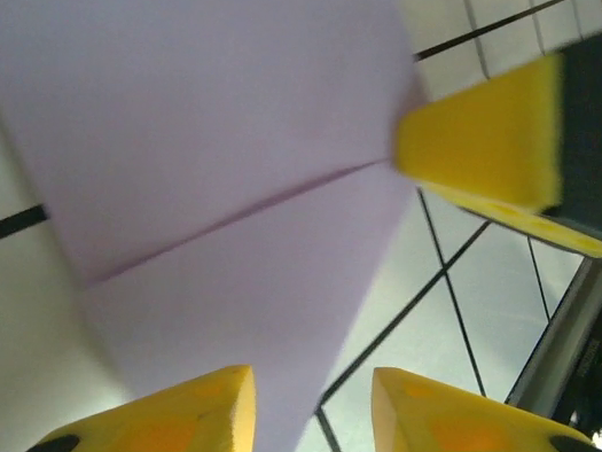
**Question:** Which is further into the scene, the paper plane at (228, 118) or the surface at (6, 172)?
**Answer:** the paper plane at (228, 118)

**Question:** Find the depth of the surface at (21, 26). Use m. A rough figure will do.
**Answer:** roughly 0.11m

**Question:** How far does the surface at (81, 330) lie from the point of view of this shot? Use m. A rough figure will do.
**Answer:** roughly 0.11m

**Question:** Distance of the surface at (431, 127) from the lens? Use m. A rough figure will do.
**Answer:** roughly 0.11m

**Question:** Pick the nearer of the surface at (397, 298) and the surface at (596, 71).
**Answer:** the surface at (596, 71)

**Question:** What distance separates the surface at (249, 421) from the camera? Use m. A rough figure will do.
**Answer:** roughly 0.09m

